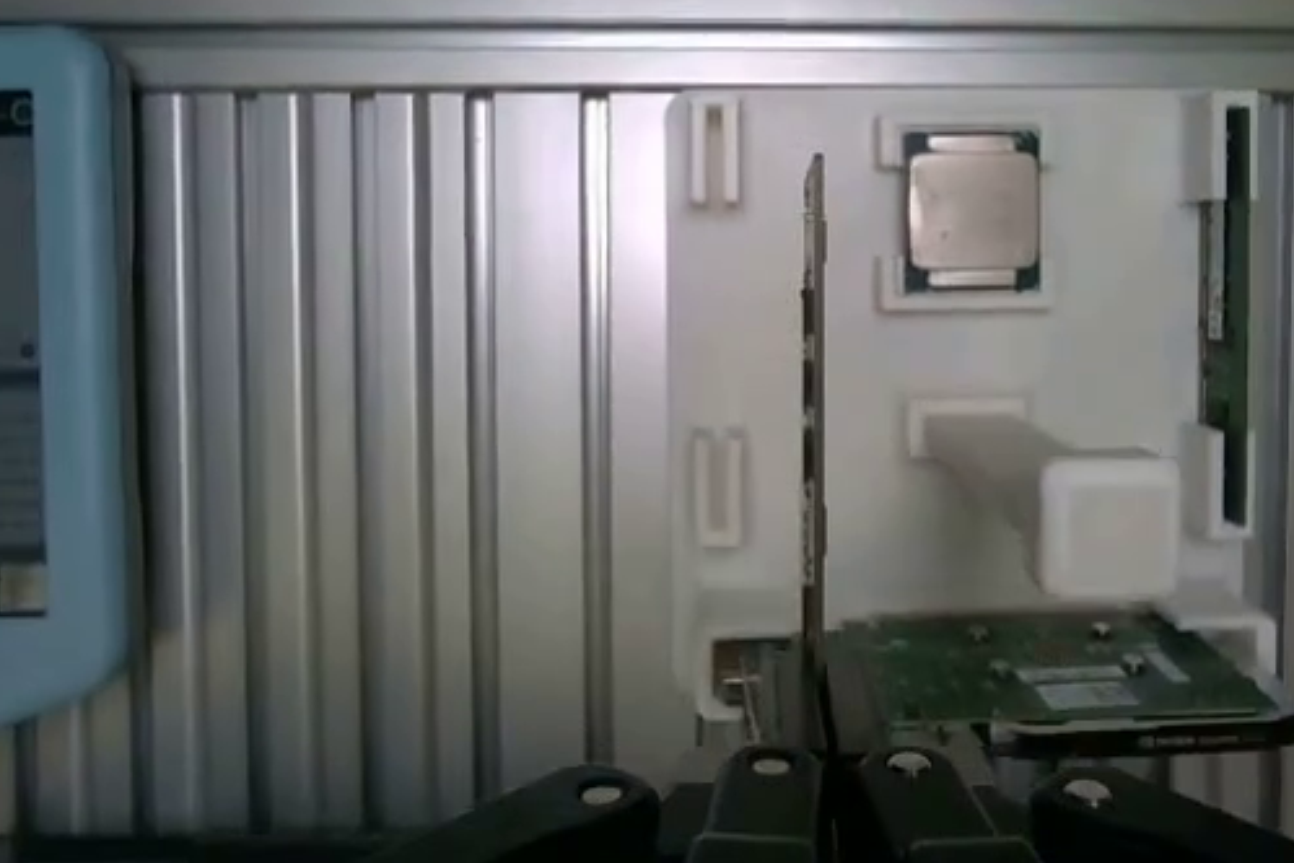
After turning the picture upside down, would the green card located at column 1056, row 688 end up nearer the top edge than the loose processor chip located at column 971, row 216? Yes
Suppose another picture is butted against this photo's left edge. Is the loose processor chip located at column 971, row 216 nearer that shared border than the opposite edge? No
